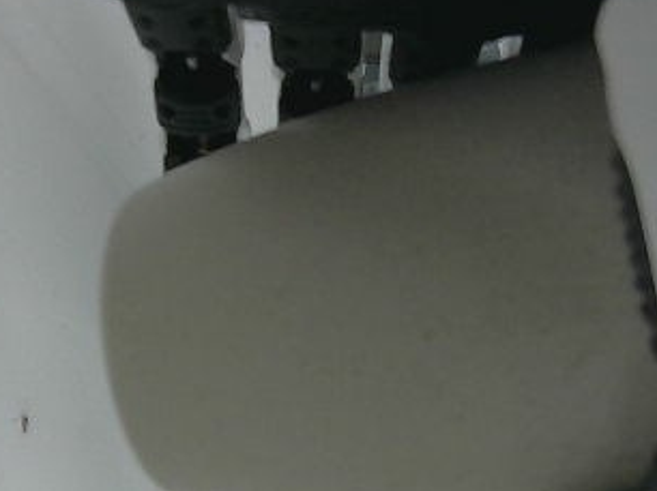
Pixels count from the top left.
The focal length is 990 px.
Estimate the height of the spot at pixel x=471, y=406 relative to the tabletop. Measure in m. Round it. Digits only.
0.17
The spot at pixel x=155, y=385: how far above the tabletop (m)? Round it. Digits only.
0.13
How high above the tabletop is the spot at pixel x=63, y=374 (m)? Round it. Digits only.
0.00
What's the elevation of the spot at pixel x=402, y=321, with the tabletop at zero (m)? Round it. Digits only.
0.17
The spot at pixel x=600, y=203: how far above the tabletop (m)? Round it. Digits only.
0.19
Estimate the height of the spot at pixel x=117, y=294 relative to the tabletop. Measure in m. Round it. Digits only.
0.13
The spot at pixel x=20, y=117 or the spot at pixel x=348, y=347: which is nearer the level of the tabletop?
spot at pixel x=20, y=117
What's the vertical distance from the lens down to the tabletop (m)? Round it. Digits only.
0.18
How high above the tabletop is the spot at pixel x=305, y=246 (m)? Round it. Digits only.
0.15
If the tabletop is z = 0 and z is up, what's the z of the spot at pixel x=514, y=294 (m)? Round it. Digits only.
0.18
